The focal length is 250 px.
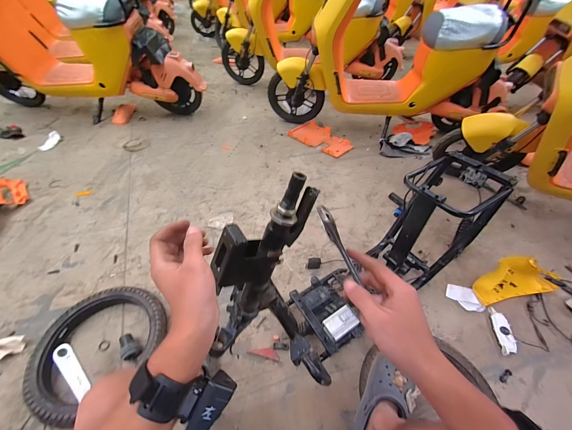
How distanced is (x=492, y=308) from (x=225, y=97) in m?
2.192

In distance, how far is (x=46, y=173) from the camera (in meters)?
1.322

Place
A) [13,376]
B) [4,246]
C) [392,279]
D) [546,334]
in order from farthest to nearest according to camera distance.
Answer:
[4,246] → [546,334] → [13,376] → [392,279]

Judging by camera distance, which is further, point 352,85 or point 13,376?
point 352,85

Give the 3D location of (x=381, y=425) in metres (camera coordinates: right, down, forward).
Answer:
(0.212, 0.467, 0.551)

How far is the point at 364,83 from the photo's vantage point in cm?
159.7

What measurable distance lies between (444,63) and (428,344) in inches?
64.32

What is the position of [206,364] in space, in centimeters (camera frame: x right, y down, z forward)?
(-21.6, 40.7, 67.5)

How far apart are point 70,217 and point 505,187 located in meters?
1.694

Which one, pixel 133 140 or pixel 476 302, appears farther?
pixel 133 140

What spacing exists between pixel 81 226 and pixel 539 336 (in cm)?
183.7

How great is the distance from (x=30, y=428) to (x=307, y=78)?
1.832 meters

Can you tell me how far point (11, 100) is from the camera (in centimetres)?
174.9

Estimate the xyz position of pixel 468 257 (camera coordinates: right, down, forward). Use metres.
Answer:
(0.794, 0.184, 1.073)

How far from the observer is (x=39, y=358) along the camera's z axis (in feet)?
2.301

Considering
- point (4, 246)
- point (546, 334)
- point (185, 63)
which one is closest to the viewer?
point (546, 334)

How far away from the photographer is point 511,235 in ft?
3.878

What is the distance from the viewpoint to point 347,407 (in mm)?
693

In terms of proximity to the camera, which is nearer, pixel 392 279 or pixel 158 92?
pixel 392 279

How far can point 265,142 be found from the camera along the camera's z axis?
63.79 inches

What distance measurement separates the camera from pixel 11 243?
102.2 centimetres

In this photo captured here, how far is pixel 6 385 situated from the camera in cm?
70.7

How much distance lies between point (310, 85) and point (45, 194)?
1564 mm
